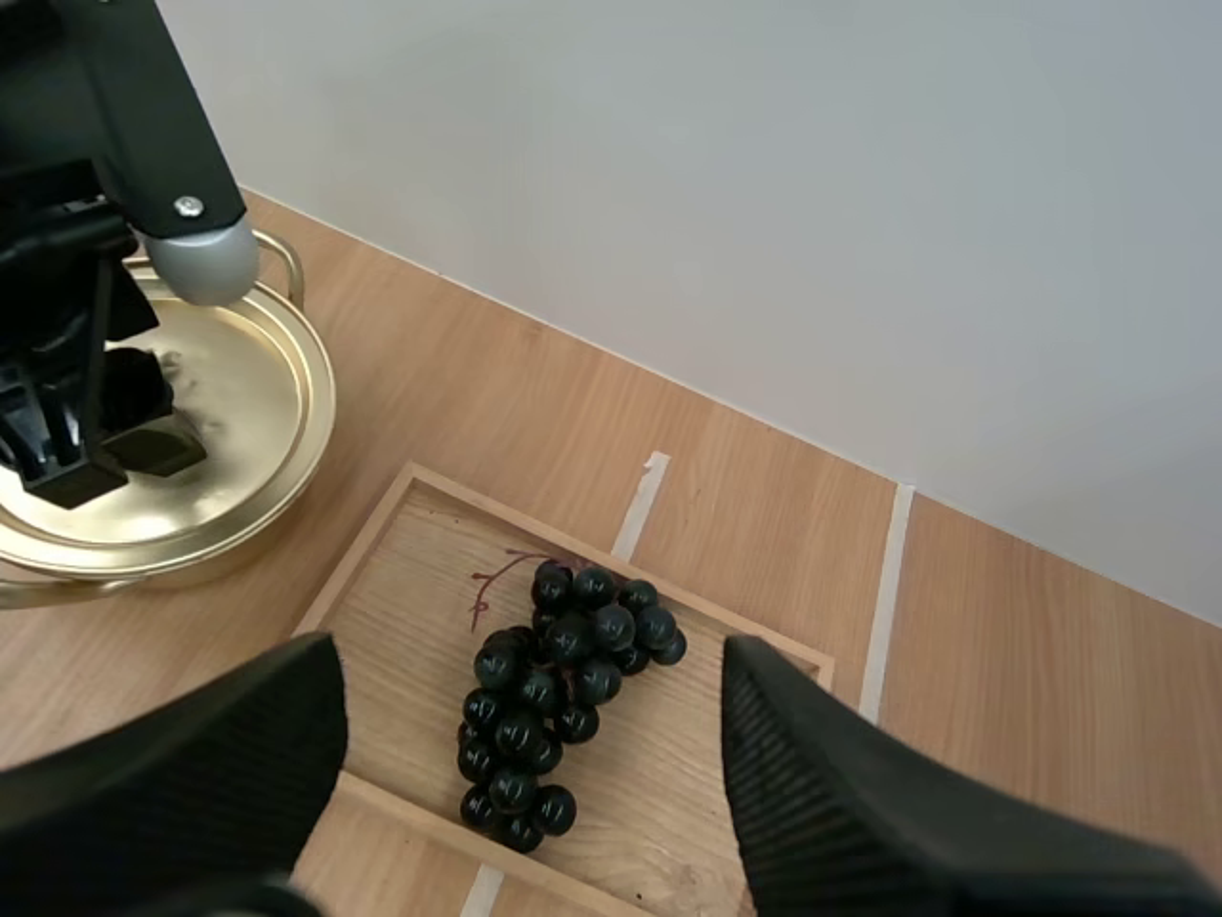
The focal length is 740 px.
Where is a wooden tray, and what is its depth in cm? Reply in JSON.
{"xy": [652, 849], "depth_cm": 35.4}
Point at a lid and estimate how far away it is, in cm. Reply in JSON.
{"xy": [243, 363], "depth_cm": 36.4}
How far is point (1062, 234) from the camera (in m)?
0.33
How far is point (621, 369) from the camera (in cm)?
50.3
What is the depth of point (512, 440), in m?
0.46
